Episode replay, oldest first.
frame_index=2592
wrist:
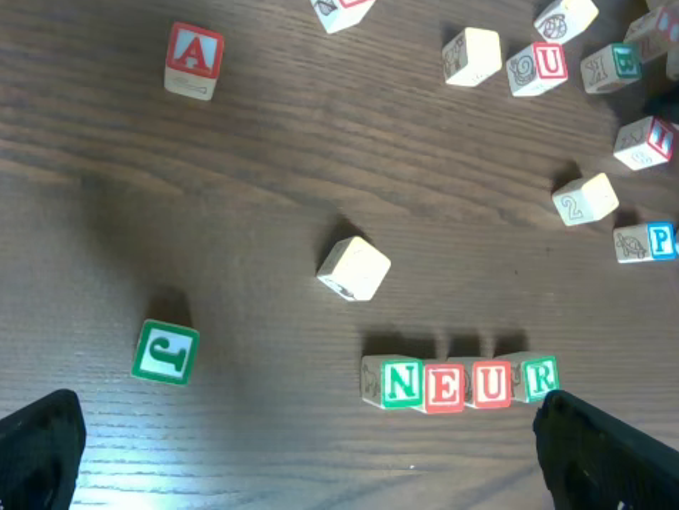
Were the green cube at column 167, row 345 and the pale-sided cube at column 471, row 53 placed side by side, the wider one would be the pale-sided cube.
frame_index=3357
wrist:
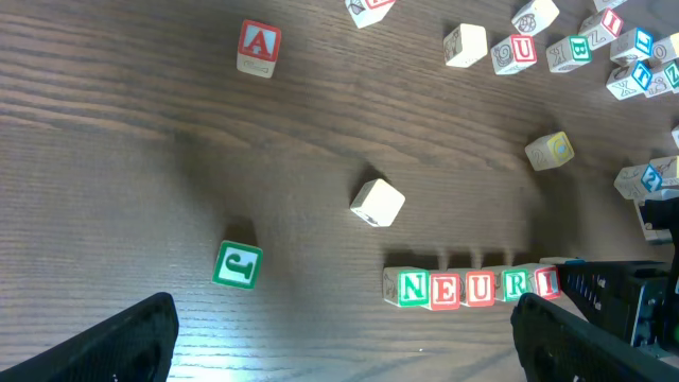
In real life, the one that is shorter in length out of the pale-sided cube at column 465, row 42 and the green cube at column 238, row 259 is the green cube.
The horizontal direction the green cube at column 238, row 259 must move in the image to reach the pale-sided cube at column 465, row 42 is right.
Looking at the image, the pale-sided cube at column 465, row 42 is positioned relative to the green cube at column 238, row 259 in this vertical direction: up.
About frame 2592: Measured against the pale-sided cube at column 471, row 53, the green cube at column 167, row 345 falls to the left in the image.
